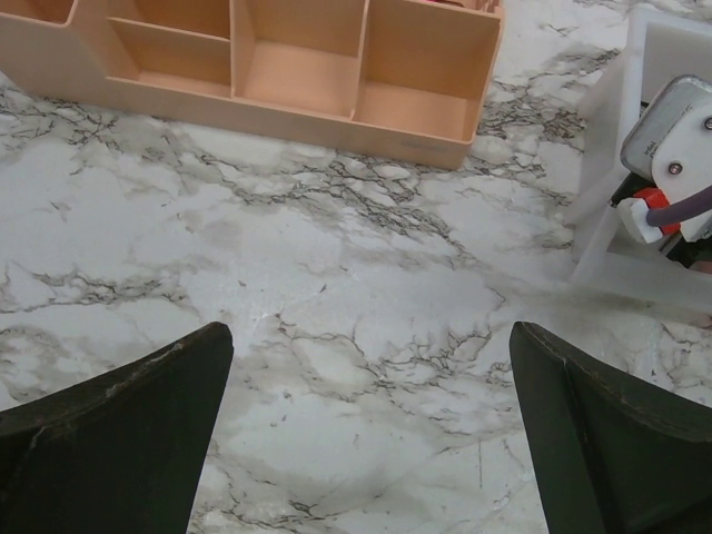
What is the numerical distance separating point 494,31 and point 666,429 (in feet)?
0.93

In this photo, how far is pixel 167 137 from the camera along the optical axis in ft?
1.19

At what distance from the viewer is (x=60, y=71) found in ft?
1.08

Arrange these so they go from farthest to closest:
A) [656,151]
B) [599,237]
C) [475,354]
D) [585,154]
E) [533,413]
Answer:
[585,154], [475,354], [599,237], [656,151], [533,413]

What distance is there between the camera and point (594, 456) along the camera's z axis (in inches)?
3.42

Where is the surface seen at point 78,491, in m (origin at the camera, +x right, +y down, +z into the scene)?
(-0.044, 0.035, 0.079)

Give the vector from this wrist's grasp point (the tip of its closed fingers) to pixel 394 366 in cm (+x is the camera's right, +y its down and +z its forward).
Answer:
(2.1, 4.7, 17.6)

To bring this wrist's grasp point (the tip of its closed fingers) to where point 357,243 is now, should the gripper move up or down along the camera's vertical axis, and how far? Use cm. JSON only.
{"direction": "up", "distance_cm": 3.8}

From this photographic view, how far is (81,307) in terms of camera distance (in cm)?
33.4

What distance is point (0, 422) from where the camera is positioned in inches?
3.13

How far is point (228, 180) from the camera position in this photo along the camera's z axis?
355 mm

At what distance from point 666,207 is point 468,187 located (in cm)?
18.1

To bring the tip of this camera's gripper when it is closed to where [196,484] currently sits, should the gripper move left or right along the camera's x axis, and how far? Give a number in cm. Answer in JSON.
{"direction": "left", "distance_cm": 4.6}

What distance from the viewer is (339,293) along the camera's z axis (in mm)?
337

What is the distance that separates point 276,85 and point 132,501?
0.30 m

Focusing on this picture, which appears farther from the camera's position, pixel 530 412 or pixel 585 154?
pixel 585 154

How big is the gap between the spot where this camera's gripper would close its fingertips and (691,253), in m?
0.19

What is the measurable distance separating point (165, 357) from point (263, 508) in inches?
9.19

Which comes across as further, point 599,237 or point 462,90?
point 462,90

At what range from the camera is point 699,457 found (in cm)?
5.7

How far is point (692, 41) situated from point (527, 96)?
0.11 m

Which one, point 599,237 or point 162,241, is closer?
point 599,237

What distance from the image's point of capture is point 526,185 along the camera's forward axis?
355 millimetres

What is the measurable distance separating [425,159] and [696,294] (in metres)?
0.20

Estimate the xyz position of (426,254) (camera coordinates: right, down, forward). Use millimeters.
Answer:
(51, -9, 343)

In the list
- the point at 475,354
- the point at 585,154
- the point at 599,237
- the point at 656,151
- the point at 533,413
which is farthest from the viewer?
the point at 585,154

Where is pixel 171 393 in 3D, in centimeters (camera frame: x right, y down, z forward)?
(-4.1, 2.8, 11.0)
